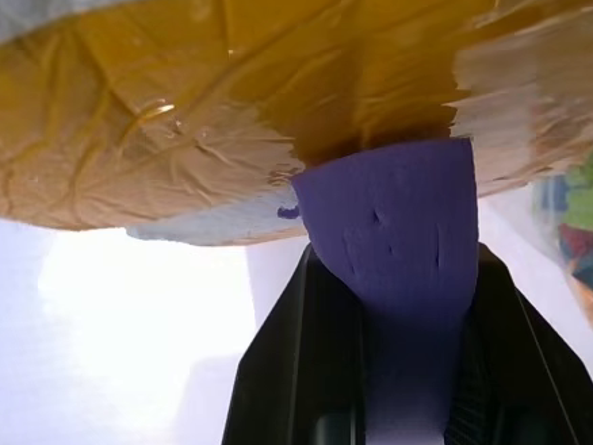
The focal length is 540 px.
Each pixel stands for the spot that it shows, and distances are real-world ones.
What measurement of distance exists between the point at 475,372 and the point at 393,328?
1.2 cm

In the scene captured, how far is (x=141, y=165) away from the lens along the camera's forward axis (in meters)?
0.076

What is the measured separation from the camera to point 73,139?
70 millimetres

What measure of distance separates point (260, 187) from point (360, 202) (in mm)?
27

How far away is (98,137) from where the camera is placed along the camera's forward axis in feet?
0.227

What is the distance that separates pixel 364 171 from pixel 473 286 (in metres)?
0.021

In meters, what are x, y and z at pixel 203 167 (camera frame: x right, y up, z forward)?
(-0.013, 0.008, 0.077)

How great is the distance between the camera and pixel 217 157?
7.3cm

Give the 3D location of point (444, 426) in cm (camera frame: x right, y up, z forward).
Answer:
(2.2, -3.1, 8.0)

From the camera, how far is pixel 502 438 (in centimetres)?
6.2

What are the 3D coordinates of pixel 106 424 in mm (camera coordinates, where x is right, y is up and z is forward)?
(-178, -190, 522)

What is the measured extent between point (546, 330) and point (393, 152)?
3.1 cm

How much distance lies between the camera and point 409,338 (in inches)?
2.80

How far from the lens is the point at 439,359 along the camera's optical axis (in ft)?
0.239

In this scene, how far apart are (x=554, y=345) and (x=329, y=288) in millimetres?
29

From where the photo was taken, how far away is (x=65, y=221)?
0.326 feet

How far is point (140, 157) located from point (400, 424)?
0.054 meters

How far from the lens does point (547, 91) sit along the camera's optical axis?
6.2cm
